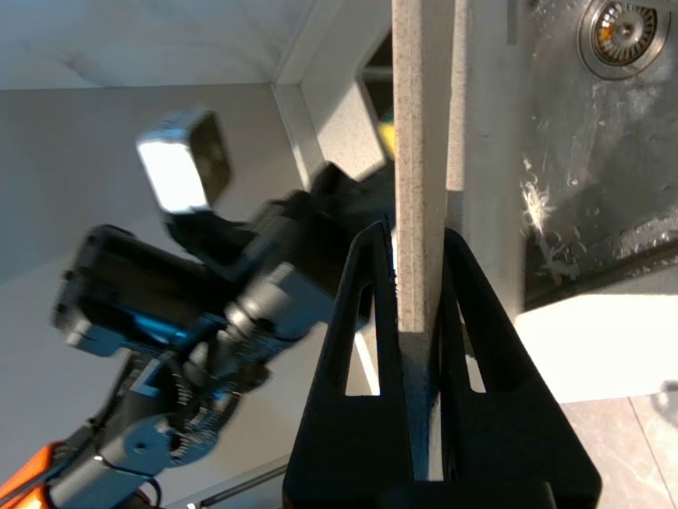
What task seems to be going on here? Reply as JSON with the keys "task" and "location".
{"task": "robot manipulation, possibly cleaning", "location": "at a sink"}
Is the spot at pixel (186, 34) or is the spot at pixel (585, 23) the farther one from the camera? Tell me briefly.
The spot at pixel (186, 34) is the farther one.
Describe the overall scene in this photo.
A black two-fingered gripper reaches toward a long, pale speckled edge, with a metal basin on the right. On the left, a blurry robot arm with black, silver and orange parts stands out against a grey background. Bright light falls across parts of the scene.
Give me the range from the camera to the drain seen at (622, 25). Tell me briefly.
About 23.4 inches from the camera.
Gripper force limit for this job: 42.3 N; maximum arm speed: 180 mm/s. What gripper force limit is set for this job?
The gripper force limit is set to 42.3 N.
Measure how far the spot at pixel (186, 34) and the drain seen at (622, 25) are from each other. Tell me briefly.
Somewhere around 23.8 inches.
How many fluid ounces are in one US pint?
There are 16 US fluid ounces in one US pint.
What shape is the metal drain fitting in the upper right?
Round, like a ring
